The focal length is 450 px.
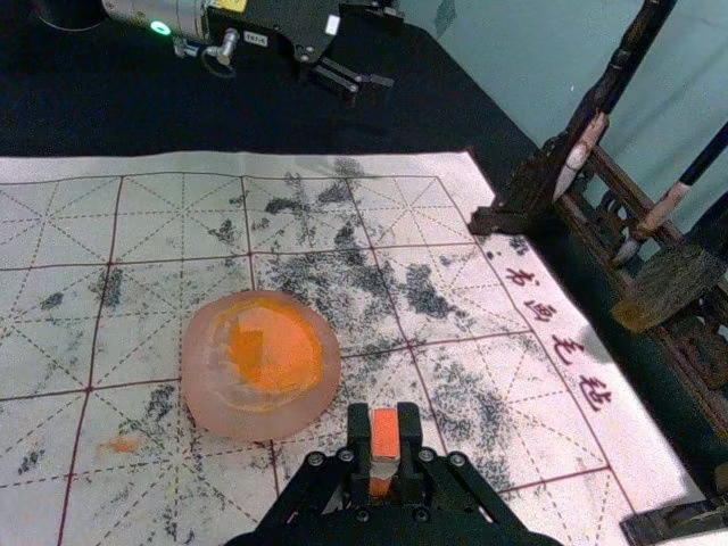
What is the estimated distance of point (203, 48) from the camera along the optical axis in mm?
378

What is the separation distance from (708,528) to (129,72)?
64.2 centimetres

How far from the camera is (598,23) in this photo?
452 millimetres

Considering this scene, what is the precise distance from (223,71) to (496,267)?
11.03 inches

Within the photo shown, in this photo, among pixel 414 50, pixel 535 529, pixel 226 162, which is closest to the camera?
pixel 535 529

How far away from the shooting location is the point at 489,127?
21.97 inches

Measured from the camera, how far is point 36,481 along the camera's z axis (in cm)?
22.0

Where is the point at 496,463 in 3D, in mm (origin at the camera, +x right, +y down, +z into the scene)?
(79, 112, 261)

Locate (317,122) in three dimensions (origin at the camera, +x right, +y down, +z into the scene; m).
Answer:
(-0.048, -0.169, 0.499)

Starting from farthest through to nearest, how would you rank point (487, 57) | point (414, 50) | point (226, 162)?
point (414, 50)
point (487, 57)
point (226, 162)

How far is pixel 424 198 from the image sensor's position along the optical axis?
0.43 m

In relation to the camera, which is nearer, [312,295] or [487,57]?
[312,295]

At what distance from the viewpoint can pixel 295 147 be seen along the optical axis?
1.502 ft

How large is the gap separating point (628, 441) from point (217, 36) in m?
0.41

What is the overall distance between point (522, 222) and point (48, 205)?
39.6 centimetres

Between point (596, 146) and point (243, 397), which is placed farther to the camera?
point (596, 146)

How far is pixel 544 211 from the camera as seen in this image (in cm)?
39.3

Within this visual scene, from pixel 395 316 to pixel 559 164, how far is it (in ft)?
0.59

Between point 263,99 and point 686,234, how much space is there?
439 millimetres

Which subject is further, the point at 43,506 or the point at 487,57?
the point at 487,57

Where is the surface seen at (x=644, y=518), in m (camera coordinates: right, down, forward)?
(0.151, 0.131, 0.237)

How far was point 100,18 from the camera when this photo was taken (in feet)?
1.16

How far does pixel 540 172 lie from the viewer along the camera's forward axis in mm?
368
